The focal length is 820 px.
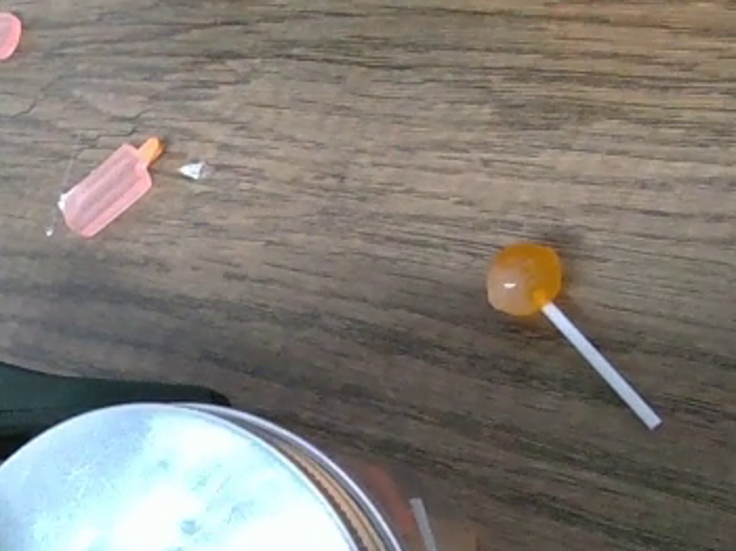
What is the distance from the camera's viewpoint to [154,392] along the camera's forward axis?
16.7 cm

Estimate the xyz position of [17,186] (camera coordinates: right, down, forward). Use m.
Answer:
(-0.107, -0.027, 0.246)

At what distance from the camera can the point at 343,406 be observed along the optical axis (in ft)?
0.596

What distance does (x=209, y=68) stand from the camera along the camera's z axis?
0.739ft

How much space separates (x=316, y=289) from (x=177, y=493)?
7.9cm

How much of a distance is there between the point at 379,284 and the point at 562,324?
44mm

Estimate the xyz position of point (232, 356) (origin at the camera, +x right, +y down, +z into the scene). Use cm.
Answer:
(-3.3, 2.0, 19.7)

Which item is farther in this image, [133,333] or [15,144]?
[15,144]

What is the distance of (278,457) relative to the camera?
4.60 inches

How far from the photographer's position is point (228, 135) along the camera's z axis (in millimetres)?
216

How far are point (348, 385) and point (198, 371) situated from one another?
0.136 ft

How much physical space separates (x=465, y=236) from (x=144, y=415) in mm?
84

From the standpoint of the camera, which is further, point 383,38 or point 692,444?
point 383,38

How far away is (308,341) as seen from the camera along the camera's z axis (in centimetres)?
19.0

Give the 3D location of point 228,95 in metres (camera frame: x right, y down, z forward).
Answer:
(-0.038, -0.048, 0.220)

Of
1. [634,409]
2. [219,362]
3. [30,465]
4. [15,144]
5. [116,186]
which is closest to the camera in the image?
[30,465]

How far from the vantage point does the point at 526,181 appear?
0.179 m

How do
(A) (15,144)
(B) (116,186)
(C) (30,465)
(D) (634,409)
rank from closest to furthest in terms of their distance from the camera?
(C) (30,465)
(D) (634,409)
(B) (116,186)
(A) (15,144)

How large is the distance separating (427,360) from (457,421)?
0.015 meters

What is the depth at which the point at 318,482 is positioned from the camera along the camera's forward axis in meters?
0.115

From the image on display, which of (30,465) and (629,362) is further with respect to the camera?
(629,362)

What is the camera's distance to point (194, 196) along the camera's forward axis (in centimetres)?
21.5

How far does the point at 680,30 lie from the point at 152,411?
129 mm
